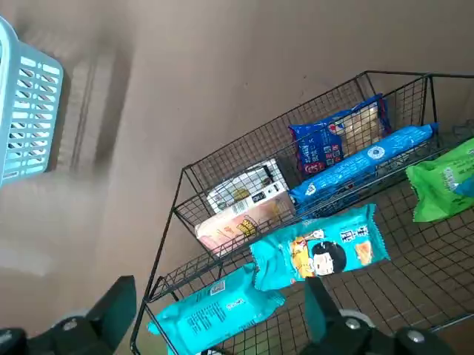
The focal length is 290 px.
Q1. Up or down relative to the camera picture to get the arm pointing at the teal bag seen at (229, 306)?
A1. Down in the wrist-cam view.

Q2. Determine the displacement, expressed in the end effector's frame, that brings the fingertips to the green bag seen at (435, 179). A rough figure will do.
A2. Go 0.17 m right, 0.04 m up and 0.08 m forward.

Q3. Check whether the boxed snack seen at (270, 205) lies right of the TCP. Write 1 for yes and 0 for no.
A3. 1

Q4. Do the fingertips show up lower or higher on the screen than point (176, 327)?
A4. In the picture, the fingertips appear higher than point (176, 327).

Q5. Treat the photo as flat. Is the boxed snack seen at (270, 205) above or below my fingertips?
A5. The boxed snack seen at (270, 205) appears above the fingertips in the photo.

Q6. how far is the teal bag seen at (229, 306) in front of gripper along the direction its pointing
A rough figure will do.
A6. 0.10 m along the approach axis.

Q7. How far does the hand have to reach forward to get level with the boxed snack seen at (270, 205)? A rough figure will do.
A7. Approximately 0.28 m.

